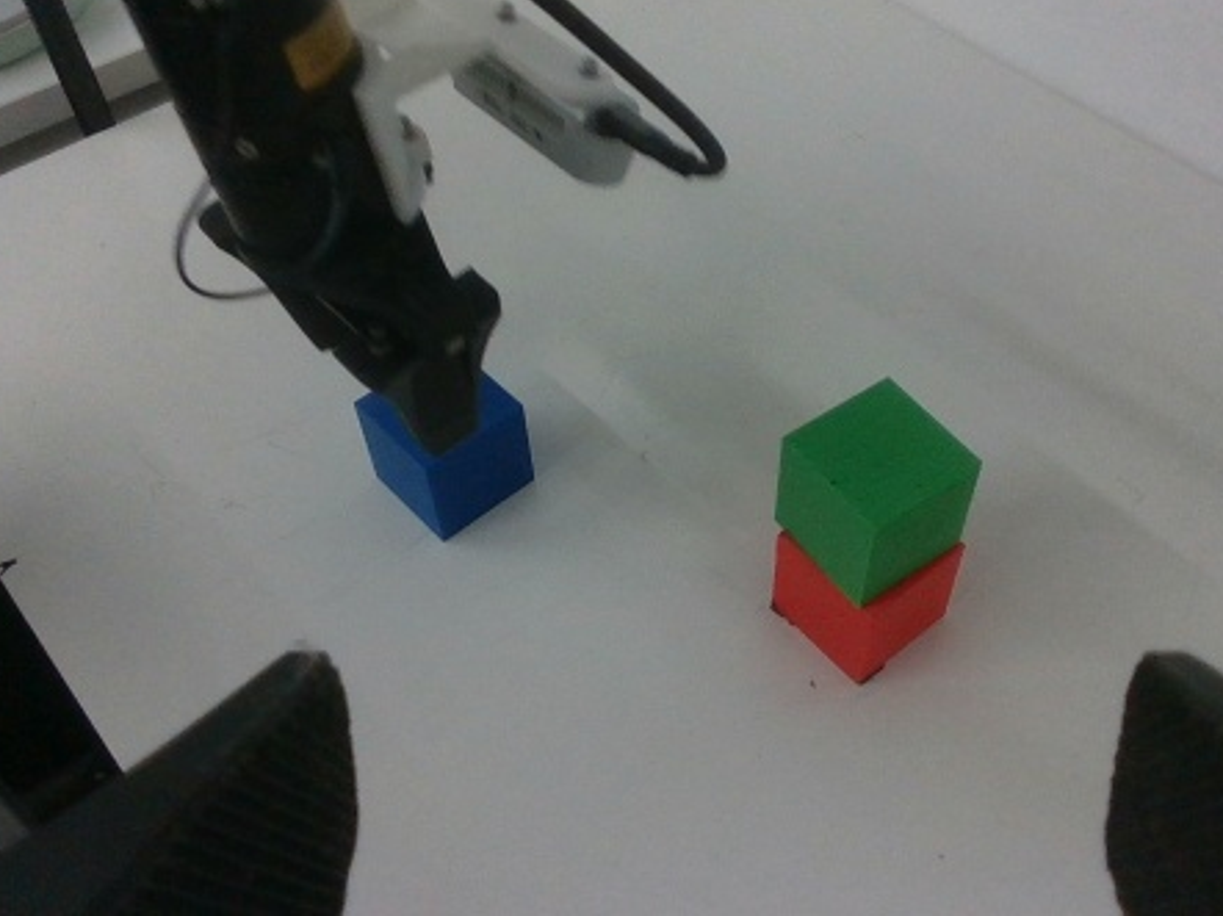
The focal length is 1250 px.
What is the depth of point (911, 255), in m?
0.64
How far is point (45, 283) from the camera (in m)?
0.63
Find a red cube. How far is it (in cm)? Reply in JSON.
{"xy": [867, 635], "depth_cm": 45.4}
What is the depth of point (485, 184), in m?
0.68
